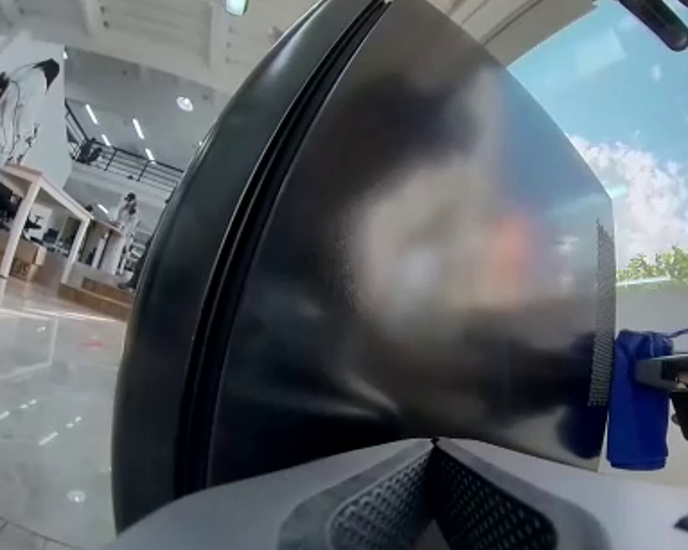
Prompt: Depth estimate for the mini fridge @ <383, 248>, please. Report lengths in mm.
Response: 125 millimeters

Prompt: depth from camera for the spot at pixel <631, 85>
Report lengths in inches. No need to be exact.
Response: 27 inches

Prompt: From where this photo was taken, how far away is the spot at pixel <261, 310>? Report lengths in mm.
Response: 104 millimeters

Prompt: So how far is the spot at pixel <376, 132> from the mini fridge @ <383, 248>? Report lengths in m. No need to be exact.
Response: 0.06 meters

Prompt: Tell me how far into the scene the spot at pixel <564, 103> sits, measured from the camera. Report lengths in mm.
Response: 1020 millimeters

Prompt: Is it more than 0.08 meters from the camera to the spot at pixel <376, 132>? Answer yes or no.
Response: yes

